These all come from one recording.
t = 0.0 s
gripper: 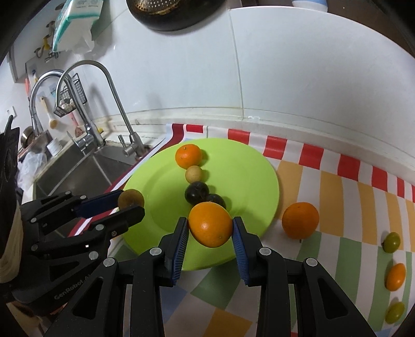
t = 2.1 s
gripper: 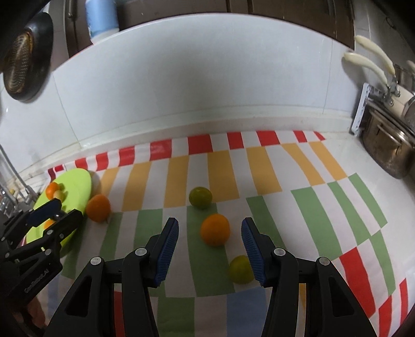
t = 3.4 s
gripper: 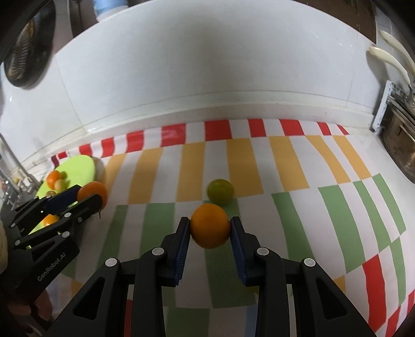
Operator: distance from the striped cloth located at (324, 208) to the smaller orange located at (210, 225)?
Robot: About 14.3 cm.
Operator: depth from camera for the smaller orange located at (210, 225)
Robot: About 10.5 cm.
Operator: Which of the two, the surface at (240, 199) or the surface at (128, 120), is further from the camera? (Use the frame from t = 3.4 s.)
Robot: The surface at (128, 120).
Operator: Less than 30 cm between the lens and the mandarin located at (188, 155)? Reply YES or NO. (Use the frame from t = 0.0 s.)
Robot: YES.
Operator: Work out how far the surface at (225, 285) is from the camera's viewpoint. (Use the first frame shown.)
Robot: About 12.6 cm.
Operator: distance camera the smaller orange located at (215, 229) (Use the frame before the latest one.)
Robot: About 15.2 cm.
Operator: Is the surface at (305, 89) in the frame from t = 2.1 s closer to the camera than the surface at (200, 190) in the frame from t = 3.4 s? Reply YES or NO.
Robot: NO.
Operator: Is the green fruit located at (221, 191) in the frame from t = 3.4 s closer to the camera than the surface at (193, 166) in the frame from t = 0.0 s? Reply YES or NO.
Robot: YES.
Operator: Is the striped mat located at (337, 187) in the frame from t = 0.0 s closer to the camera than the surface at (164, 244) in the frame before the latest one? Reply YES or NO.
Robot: NO.
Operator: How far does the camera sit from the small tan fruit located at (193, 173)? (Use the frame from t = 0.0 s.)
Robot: About 21.1 cm.
